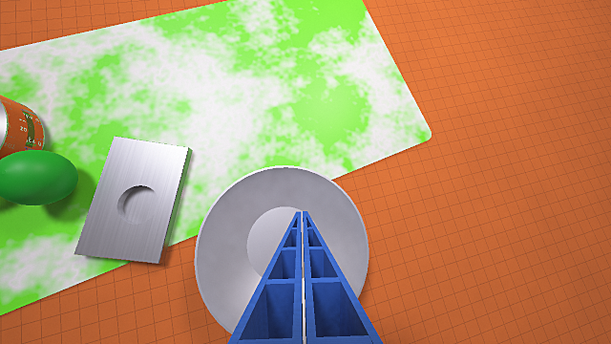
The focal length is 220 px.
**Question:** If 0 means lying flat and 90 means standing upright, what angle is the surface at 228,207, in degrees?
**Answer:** 50

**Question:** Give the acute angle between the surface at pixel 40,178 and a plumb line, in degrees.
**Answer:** 41

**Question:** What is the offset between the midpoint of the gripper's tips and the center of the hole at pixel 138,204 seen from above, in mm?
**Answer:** 134

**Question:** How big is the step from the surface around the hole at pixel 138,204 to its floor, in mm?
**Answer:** 8

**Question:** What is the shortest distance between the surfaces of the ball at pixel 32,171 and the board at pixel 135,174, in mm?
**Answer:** 14

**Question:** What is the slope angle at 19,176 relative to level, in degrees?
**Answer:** 23

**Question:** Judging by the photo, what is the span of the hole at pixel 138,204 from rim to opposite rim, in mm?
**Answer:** 32

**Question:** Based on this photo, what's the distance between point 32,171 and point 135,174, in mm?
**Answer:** 57

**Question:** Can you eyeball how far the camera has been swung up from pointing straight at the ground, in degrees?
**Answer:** 13

